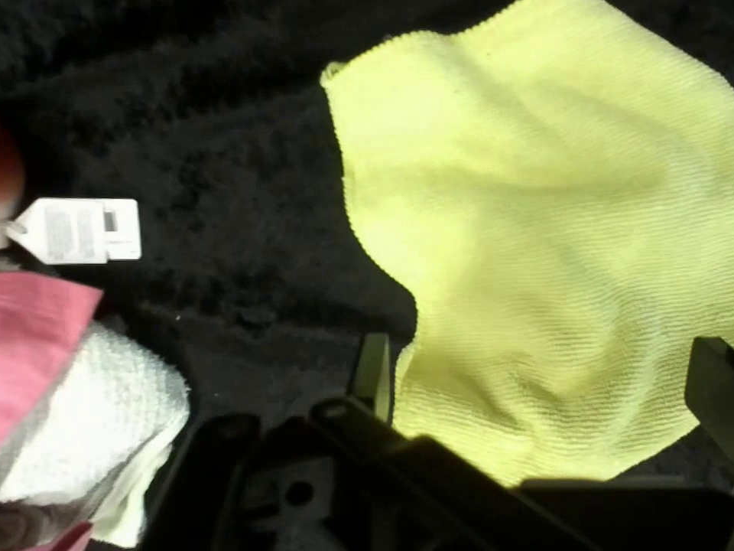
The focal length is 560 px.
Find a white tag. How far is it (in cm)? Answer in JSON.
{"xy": [80, 232], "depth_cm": 27.1}
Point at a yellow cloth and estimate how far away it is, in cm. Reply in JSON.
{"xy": [553, 214], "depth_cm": 21.1}
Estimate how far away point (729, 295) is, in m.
0.207
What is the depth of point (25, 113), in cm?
26.9
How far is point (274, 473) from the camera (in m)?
0.107
